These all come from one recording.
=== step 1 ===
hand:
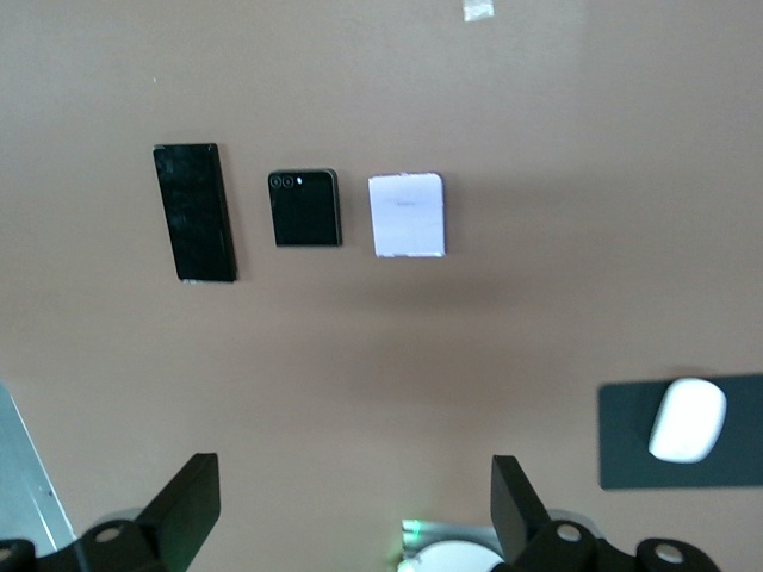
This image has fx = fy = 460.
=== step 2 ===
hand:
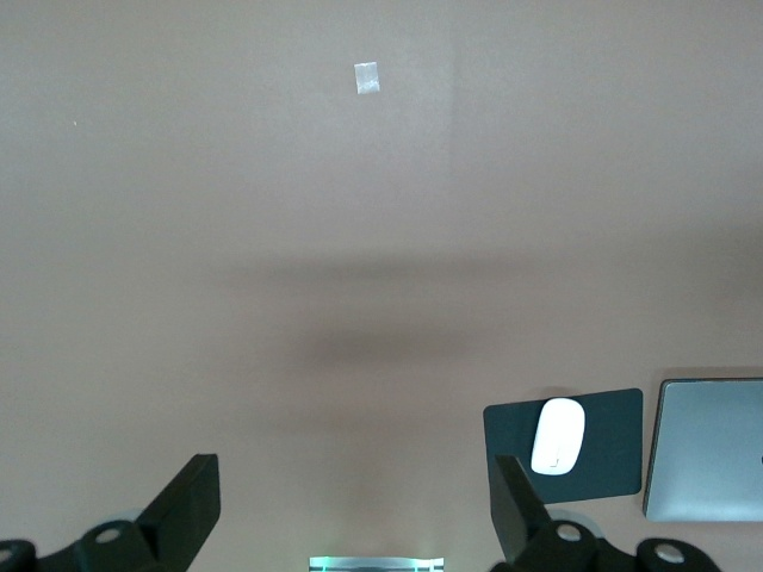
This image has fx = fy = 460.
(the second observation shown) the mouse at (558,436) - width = 0.062 m
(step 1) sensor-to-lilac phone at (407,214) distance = 0.481 m
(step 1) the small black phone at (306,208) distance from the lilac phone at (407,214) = 0.108 m
